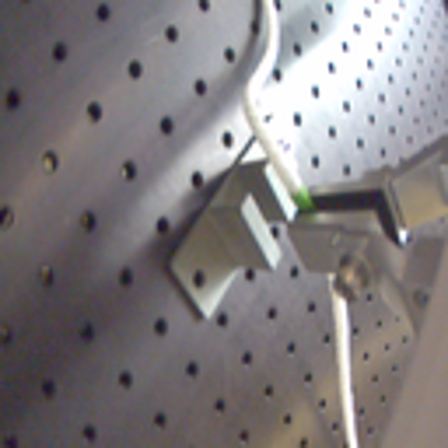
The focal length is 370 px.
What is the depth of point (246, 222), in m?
0.16
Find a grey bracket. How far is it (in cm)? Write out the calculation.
Pixel: (232, 232)
Endpoints: (203, 218), (275, 267)
Size in the image = √((275 − 203)² + (267 − 218)²) = 87 px
Real size ≈ 3.9 cm
Depth = focal length × real size ÷ size in the image = 370 × 3.9 ÷ 87 = 16.6 cm
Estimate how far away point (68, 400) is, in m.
0.14
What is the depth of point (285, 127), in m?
0.21
